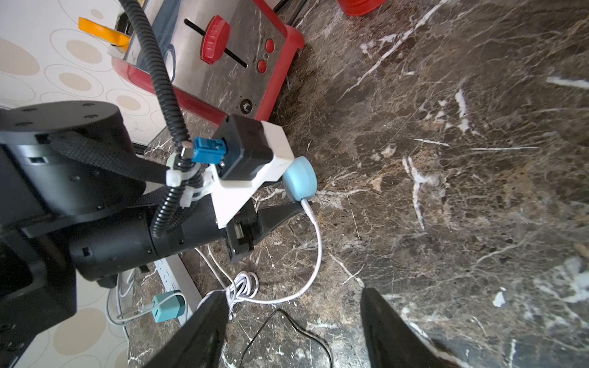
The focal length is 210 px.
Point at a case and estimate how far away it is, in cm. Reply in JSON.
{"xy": [299, 179], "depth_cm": 21.3}
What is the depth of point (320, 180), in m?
0.280
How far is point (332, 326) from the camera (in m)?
0.241
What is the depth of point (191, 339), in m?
0.065
